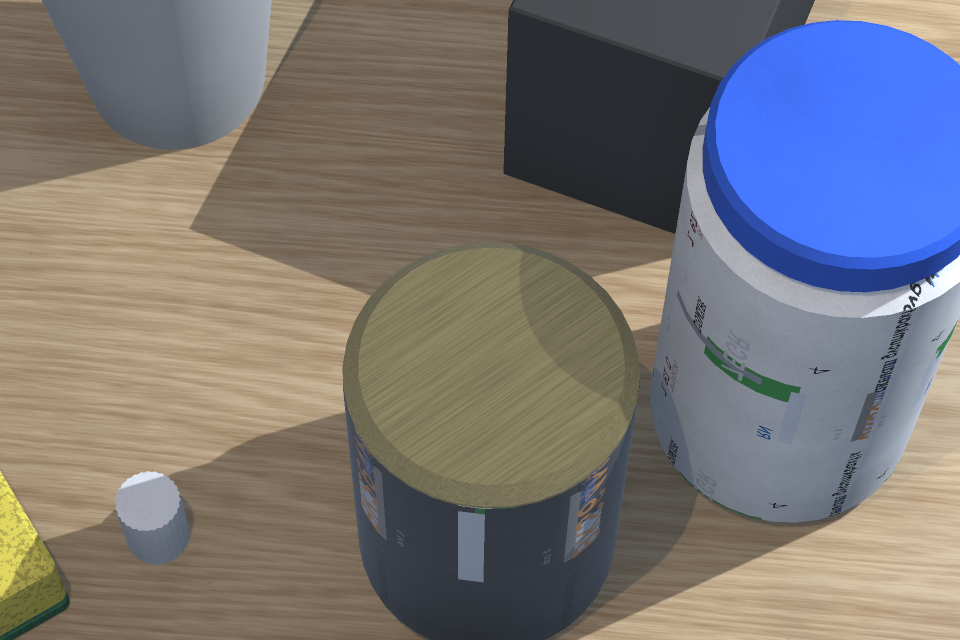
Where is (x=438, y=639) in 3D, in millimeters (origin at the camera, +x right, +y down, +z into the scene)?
(-12, 89, 626)

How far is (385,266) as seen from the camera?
27.28 inches

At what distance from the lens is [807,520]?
0.646 metres

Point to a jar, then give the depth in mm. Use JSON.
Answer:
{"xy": [811, 270], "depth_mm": 528}

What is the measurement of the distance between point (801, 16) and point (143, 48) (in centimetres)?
21.1

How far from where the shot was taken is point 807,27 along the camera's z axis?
55.3 cm

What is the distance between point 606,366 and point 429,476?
0.172 ft

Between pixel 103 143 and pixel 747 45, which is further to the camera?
pixel 103 143

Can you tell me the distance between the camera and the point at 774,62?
548 millimetres

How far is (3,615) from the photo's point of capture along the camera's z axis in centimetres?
61.7

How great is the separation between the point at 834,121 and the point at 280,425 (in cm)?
20.8

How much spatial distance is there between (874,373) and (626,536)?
0.113 metres

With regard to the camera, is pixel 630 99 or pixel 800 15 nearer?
pixel 630 99

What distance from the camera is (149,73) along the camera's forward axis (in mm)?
664

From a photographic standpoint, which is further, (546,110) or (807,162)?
(546,110)

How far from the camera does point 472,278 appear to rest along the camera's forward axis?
565mm

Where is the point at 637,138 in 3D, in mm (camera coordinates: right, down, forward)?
(47, -54, 661)

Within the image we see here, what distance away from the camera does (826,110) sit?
21.33 inches
